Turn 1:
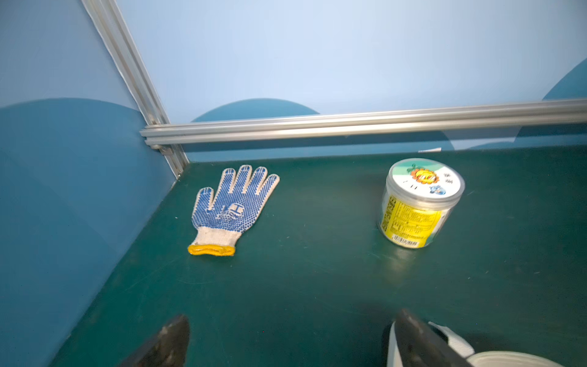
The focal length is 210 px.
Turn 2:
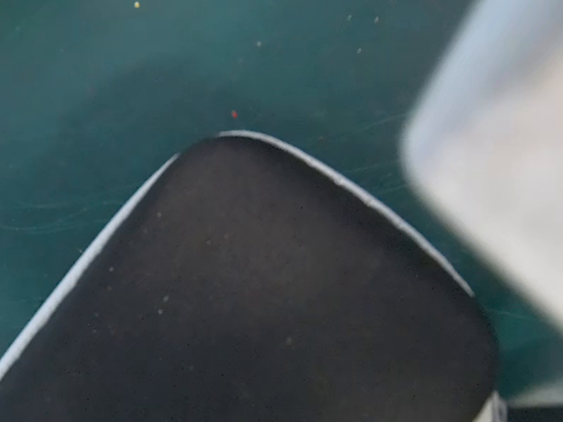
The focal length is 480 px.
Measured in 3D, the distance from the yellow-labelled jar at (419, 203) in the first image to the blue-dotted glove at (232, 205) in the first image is 27cm.
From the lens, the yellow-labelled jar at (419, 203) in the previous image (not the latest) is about 22cm away.
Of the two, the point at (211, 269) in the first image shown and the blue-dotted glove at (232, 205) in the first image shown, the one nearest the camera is the point at (211, 269) in the first image shown.
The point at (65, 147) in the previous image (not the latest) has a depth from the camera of 28cm.
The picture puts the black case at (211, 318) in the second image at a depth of 9cm.
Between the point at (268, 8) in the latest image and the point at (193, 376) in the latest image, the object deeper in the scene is the point at (268, 8) in the latest image.
